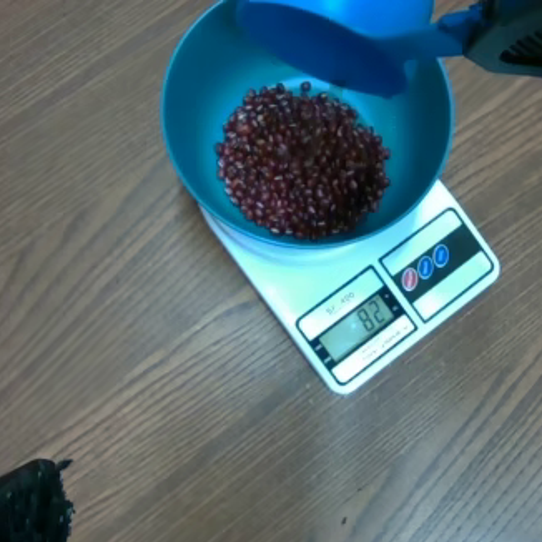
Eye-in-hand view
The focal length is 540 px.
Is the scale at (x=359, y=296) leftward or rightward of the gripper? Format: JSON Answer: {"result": "right"}
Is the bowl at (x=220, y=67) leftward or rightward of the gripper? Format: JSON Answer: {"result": "left"}
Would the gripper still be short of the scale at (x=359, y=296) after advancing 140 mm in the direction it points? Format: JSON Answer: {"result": true}
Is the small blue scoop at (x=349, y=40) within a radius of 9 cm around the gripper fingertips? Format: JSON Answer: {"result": false}
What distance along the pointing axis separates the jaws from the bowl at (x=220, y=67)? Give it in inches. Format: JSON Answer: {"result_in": 11.8}
